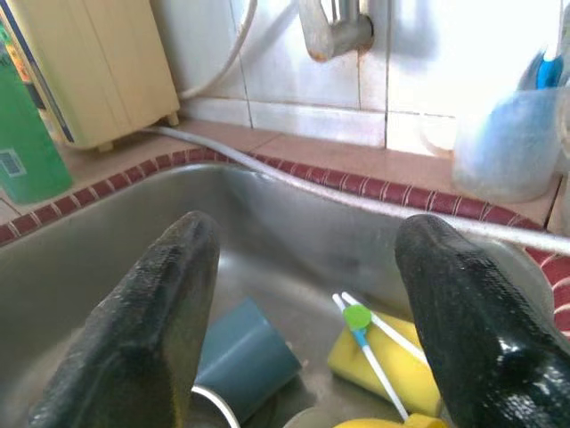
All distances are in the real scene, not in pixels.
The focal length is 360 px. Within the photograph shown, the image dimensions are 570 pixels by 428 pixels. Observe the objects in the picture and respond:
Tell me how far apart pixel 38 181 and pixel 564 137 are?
43.7 cm

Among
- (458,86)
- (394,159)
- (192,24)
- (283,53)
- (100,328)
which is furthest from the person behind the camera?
(192,24)

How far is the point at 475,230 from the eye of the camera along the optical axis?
23.7 cm

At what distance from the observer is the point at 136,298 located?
61mm

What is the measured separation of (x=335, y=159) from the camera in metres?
0.358

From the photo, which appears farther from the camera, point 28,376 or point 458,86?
point 28,376

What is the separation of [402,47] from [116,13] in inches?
12.96

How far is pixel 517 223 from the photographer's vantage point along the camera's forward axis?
0.758 feet

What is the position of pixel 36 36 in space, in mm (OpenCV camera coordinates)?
(-249, -174, 359)

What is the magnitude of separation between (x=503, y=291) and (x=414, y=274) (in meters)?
0.027

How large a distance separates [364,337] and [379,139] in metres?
0.192

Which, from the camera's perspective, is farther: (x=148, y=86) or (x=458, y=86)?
(x=148, y=86)

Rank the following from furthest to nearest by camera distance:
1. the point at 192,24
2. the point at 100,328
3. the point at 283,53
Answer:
the point at 192,24 > the point at 283,53 > the point at 100,328

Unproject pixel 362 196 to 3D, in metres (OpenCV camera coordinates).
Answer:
(0.064, -0.011, 0.297)

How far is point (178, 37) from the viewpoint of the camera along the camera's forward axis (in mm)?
481

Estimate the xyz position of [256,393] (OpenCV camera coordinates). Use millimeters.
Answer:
(-21, 143, 277)

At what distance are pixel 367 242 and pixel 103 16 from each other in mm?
384

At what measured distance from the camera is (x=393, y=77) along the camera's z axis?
0.328 meters

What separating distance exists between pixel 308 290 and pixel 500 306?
0.339 metres

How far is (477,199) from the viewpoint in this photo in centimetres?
26.0

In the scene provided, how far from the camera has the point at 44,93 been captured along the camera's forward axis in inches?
15.27

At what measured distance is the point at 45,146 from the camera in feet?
1.167
